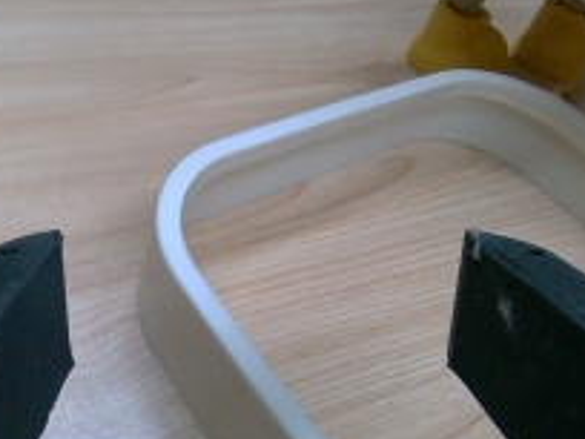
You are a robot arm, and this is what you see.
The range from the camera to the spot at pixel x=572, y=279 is 0.09 meters.
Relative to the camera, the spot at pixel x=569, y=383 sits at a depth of 0.08 meters.
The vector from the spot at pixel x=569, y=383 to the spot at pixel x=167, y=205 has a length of 0.10 meters.
